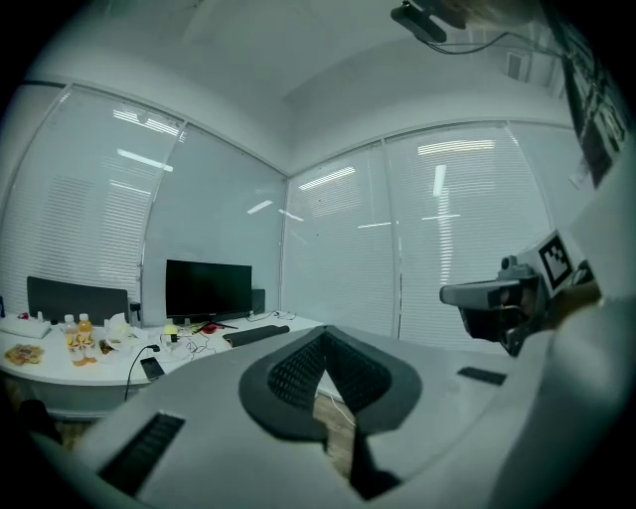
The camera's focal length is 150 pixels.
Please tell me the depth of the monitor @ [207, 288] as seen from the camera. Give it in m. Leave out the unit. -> 0.869
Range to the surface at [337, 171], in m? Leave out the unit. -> 1.350
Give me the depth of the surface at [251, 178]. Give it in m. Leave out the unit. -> 1.358
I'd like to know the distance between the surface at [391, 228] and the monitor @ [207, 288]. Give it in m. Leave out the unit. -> 1.362
